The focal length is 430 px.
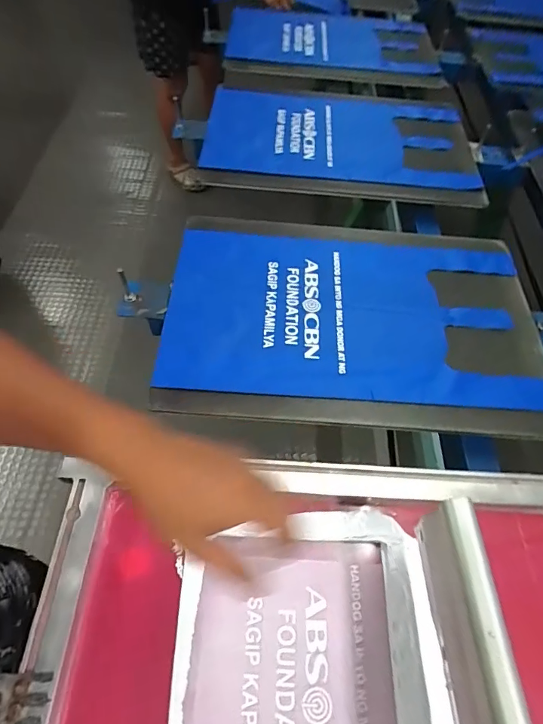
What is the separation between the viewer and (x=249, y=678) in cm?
42.7

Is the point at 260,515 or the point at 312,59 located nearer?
the point at 260,515

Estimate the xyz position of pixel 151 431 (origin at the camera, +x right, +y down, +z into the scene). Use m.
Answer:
(-0.088, 0.050, 0.310)

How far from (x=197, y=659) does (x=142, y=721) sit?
7.6cm

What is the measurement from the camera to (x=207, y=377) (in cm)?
60.7

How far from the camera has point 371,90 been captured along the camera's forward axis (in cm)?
121.0

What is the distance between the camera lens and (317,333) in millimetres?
668

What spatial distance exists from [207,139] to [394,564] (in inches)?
37.15

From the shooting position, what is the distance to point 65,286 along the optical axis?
5.750 feet

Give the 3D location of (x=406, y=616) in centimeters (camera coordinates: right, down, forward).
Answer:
(14.6, 27.5, 45.9)

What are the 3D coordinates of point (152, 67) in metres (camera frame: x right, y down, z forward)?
(-0.463, -1.147, 1.656)

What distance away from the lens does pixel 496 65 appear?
4.116ft

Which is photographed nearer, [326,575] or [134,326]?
[326,575]

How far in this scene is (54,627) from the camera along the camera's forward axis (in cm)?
41.7

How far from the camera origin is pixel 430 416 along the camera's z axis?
60.0 centimetres

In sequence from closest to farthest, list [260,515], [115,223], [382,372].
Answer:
[260,515] < [382,372] < [115,223]

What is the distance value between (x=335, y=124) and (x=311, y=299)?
0.573m

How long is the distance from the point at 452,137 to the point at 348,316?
0.659 metres

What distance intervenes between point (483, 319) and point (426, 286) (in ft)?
0.355

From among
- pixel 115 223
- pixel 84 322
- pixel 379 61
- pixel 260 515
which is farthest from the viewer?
pixel 115 223

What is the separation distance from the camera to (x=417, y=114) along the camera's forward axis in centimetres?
107.5

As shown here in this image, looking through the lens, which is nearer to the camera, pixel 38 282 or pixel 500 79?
pixel 500 79

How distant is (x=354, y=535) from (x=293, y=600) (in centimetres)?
10.0
